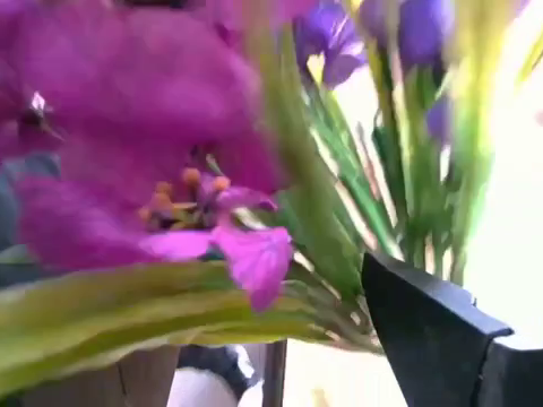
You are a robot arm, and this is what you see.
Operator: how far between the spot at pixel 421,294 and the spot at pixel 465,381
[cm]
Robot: roughly 1.8 cm
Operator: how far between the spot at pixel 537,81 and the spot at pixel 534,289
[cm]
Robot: roughly 23.1 cm
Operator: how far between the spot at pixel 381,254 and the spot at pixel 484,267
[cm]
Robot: roughly 24.6 cm
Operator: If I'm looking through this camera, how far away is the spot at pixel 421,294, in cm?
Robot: roughly 7.9 cm
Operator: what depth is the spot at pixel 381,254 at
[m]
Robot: roughly 0.104 m
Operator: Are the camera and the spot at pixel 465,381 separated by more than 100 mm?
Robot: no
